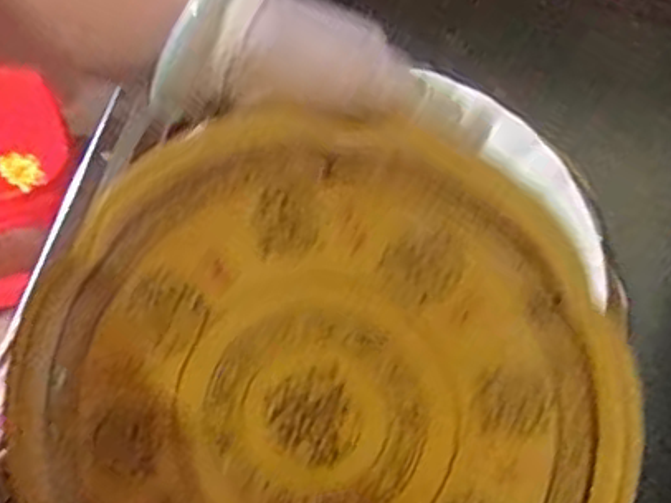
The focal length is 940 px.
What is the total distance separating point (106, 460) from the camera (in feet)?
1.259

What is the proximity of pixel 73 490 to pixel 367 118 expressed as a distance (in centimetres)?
19.5

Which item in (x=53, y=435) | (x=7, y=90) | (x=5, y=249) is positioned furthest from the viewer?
(x=5, y=249)

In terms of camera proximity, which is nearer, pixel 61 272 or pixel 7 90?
pixel 61 272

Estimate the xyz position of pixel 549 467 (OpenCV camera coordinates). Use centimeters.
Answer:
(8.9, 9.0, 40.3)

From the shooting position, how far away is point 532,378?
15.86 inches

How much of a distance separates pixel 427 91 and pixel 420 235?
0.192ft

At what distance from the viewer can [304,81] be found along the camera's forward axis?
39.0 centimetres

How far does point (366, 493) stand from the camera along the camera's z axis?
402 millimetres

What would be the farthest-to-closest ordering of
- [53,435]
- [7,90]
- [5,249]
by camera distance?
[5,249]
[7,90]
[53,435]

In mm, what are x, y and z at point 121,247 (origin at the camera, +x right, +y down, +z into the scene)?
(-91, -2, 395)

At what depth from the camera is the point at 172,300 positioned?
1.307 feet

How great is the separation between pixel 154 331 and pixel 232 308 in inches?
1.37

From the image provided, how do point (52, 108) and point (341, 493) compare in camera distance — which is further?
point (52, 108)

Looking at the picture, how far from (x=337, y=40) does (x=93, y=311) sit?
150 millimetres

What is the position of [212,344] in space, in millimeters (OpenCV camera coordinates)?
(-53, 40, 401)

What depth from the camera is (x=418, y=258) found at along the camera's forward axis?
0.406m

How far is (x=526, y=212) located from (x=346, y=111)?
83mm

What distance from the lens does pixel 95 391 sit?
0.388 m

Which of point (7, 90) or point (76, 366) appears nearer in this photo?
point (76, 366)

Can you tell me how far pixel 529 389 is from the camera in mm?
403

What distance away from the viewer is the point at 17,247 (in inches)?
61.66

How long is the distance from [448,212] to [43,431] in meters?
0.191
